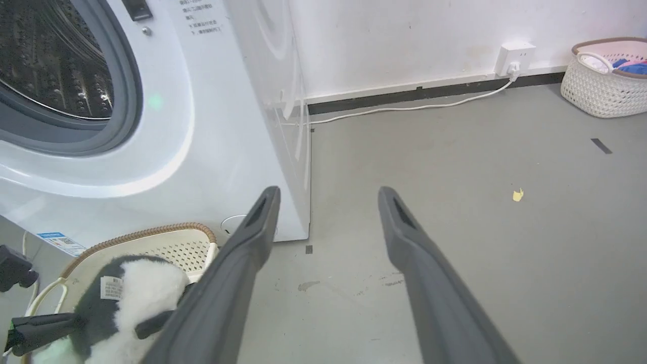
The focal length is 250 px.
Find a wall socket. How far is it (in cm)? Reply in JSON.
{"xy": [517, 51], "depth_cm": 80.8}
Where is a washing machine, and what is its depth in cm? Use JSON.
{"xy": [153, 110], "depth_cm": 34.6}
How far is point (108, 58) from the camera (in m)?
0.29
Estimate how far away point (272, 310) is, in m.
0.52
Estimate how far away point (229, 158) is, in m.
0.39
